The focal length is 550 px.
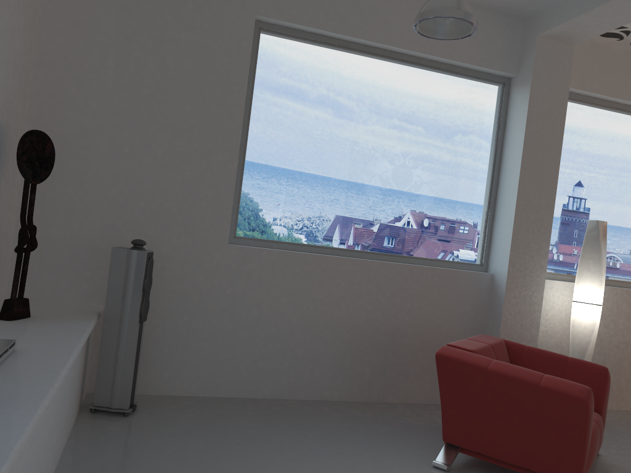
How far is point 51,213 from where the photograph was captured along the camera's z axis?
391 cm

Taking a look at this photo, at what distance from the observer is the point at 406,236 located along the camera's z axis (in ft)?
15.8

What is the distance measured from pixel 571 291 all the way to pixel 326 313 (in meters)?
2.43

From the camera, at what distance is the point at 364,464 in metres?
3.35

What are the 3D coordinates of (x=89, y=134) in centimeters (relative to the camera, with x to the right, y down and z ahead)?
(-164, -74, 396)

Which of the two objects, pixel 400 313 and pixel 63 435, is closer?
pixel 63 435

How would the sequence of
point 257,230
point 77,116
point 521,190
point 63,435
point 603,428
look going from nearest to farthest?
point 63,435
point 603,428
point 77,116
point 257,230
point 521,190

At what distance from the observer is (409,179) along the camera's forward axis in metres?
4.81

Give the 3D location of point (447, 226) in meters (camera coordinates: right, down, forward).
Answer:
(1.19, -0.09, 4.93)

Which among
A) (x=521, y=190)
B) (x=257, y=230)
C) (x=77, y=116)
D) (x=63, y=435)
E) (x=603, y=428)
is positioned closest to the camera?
(x=63, y=435)

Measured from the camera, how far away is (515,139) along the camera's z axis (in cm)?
485

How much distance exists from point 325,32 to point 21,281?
9.57 ft

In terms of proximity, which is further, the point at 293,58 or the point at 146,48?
the point at 293,58

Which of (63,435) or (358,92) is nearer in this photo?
(63,435)

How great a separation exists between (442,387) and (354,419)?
917mm

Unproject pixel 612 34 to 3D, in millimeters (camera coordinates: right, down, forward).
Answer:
(2711, -1846, 4983)

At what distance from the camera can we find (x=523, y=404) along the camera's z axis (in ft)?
10.6

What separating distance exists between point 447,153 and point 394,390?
7.04ft

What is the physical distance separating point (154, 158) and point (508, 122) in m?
3.12

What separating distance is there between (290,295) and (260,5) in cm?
230

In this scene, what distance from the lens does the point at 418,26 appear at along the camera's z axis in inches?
133

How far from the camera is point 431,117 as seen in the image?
15.9 ft

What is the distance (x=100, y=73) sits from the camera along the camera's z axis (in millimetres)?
3957
